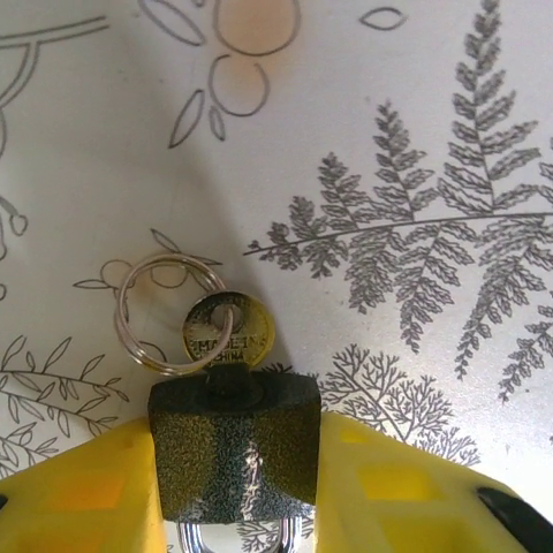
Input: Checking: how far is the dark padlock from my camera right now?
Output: 3.1 in
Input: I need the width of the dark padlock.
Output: 1.2 in
